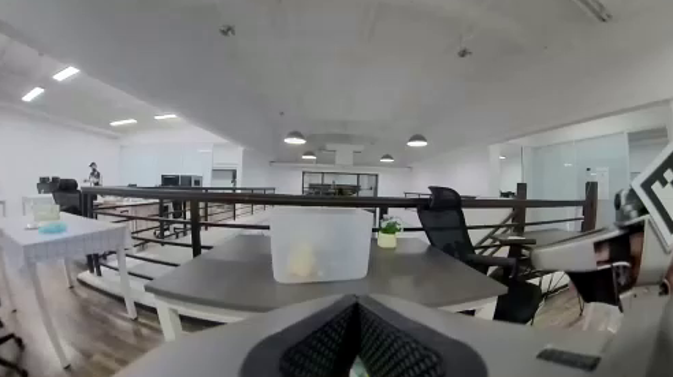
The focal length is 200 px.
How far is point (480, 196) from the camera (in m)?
4.223
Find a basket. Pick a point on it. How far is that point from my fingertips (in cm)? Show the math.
Where the fingertips would meet: at (361, 287), depth ≈ 11.0 cm
Basket: at (319, 242), depth ≈ 64.9 cm
Forward = object depth − fingertip depth = 64.9 − 11.0 = 53.9 cm
Right of the fingertips ≈ -10.0 cm
Down from the fingertips ≈ 10.6 cm
Straight-line distance = √(forward² + right² + down²) = √(53.9² + (-10.0)² + 10.6²) = 55.8 cm
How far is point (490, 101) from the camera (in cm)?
332.0
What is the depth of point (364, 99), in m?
4.469
